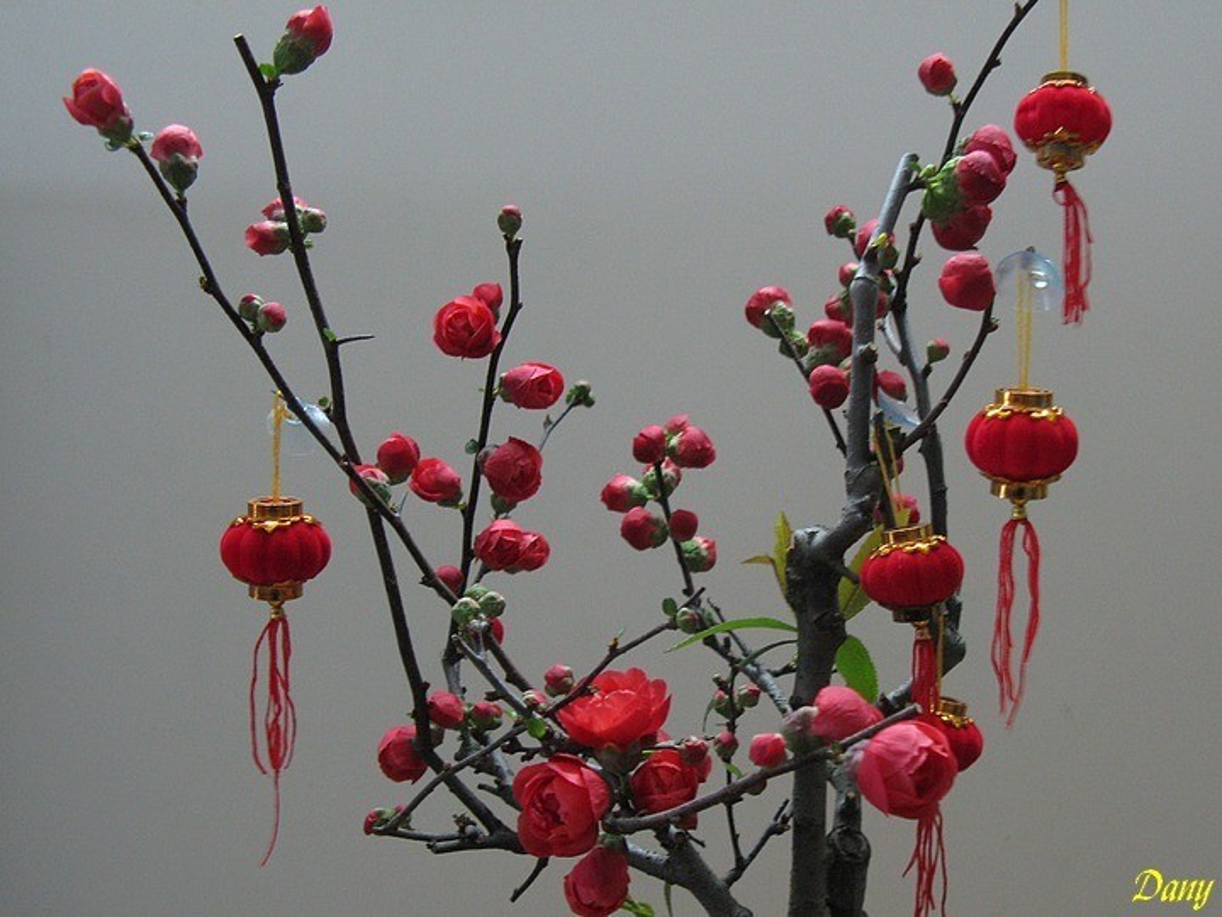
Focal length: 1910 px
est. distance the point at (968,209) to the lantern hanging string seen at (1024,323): 7 cm
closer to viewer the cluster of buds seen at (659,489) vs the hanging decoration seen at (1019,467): the hanging decoration
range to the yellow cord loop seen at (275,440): 61 cm
